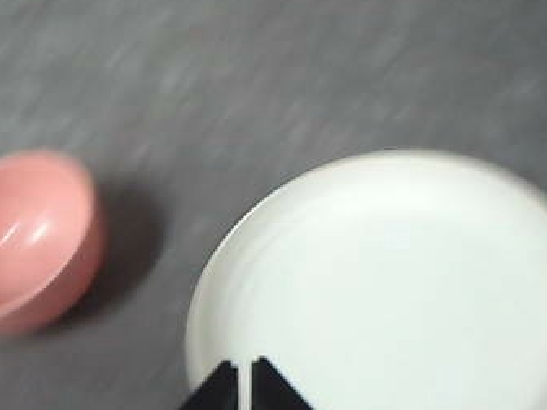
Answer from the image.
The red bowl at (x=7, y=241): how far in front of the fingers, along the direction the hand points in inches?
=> around 13.4in
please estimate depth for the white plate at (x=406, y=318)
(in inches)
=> around 14.9in
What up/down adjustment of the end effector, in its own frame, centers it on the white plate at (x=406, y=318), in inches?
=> 4.6in down
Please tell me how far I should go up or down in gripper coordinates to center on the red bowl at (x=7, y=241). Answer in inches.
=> 4.9in down
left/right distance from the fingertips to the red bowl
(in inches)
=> 6.1in to the left
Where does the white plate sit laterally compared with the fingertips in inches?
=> 3.3in to the right
